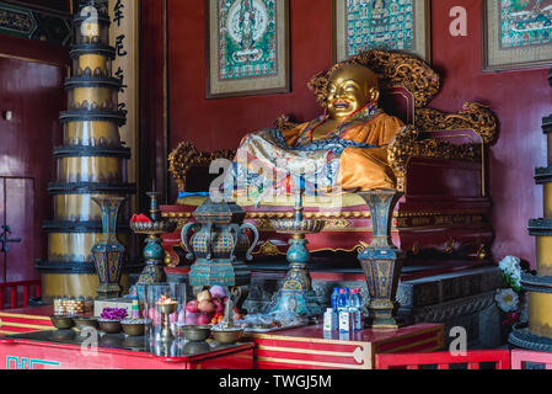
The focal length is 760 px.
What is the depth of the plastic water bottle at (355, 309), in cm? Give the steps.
Endpoints: (354, 288), (358, 330)
Real size ≈ 18.5 cm
Size in pixels = √((358 − 354)² + (330 − 288)²) = 42 px
Distance = focal length × real size ÷ size in pixels = 760 × 18.5 ÷ 42 = 334.8 cm
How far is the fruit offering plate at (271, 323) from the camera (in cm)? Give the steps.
Endpoints: (234, 323), (307, 319)
Real size ≈ 32.6 cm
Size in pixels = √((307 − 234)² + (323 − 319)²) = 73 px
Distance = focal length × real size ÷ size in pixels = 760 × 32.6 ÷ 73 = 339.4 cm
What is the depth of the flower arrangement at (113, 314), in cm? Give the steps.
Endpoints: (100, 313), (128, 314)
Real size ≈ 12.4 cm
Size in pixels = √((128 − 100)² + (314 − 313)²) = 28 px
Distance = focal length × real size ÷ size in pixels = 760 × 12.4 ÷ 28 = 336.6 cm
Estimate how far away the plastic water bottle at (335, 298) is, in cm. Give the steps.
Endpoints: (335, 286), (333, 310)
Real size ≈ 10.6 cm
Size in pixels = √((335 − 333)² + (310 − 286)²) = 24 px
Distance = focal length × real size ÷ size in pixels = 760 × 10.6 ÷ 24 = 335.7 cm
